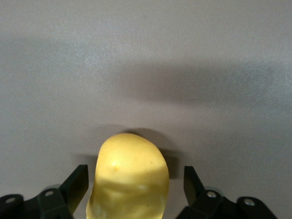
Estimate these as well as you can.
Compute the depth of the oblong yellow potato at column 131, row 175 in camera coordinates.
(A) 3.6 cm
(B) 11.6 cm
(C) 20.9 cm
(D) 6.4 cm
(B)
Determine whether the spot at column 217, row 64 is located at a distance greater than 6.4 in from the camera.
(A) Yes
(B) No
(B)
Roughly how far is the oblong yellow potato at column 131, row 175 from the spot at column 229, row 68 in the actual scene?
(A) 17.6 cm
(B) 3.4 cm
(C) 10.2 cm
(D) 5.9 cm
(C)
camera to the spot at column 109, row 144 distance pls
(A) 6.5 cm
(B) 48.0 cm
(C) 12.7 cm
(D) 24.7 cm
(C)
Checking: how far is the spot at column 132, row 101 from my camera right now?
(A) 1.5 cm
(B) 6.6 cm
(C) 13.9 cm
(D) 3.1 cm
(C)
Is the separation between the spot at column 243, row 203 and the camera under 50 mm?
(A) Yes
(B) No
(B)
